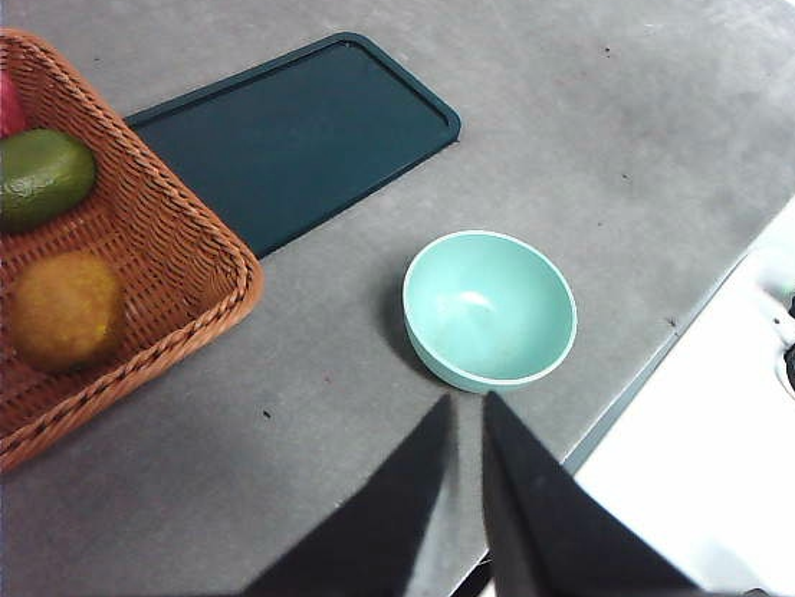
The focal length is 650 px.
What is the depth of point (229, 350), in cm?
42.9
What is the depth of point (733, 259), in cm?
59.8
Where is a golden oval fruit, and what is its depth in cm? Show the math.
Position in the image: (65, 310)
Edge pixels: (66, 252), (66, 370)
Size in pixels = 370 − 252 = 118 px
Physical size ≈ 6.8 cm
Distance = focal length × physical size / size in pixels = 650 × 6.8 / 118 = 37.5 cm
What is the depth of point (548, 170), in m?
0.607
